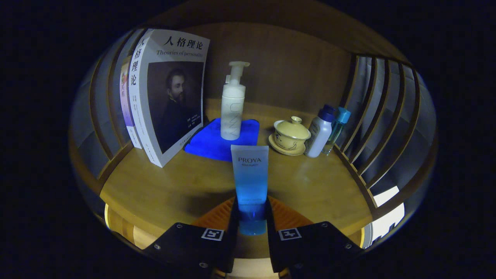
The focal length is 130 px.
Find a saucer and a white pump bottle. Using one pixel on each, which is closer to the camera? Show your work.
Saucer: at (287, 152), depth ≈ 24.6 cm
White pump bottle: at (232, 106), depth ≈ 20.6 cm
Depths: 20.6 < 24.6
Closer: white pump bottle
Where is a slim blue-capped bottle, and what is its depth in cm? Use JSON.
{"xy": [338, 130], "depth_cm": 24.7}
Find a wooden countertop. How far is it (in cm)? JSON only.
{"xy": [162, 190], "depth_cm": 14.4}
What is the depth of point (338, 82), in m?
0.248
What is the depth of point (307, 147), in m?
0.260
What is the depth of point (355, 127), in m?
0.233
